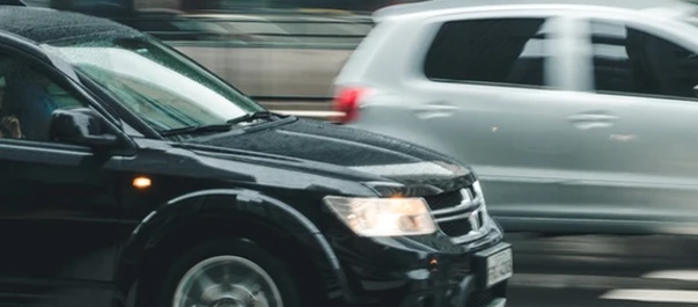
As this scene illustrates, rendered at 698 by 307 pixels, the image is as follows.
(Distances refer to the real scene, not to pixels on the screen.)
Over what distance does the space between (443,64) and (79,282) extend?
4417mm

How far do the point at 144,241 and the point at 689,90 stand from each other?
463 centimetres

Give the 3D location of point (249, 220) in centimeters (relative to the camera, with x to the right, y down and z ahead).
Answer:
(-38, 26, 821)

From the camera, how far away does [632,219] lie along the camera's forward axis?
479 inches

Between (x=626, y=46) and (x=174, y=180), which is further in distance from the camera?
(x=626, y=46)

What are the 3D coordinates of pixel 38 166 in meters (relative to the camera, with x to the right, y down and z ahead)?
(-1.22, 0.05, 8.46)

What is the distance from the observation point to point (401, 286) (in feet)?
26.9

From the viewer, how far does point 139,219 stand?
834 cm

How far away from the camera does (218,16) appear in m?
23.6

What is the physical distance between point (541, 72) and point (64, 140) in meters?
4.44

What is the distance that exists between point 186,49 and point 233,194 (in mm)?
15262

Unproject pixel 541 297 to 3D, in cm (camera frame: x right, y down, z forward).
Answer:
(98, 74, 1110)

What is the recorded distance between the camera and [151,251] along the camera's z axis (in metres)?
8.31

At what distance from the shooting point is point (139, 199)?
8.34m

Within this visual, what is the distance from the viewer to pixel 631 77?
12.1m

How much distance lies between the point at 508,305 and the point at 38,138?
3116 millimetres

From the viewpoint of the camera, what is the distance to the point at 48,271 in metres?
8.47

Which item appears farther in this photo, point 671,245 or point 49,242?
point 671,245

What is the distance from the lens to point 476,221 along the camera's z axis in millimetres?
8835

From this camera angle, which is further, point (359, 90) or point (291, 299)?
point (359, 90)

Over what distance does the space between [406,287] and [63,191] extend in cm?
141
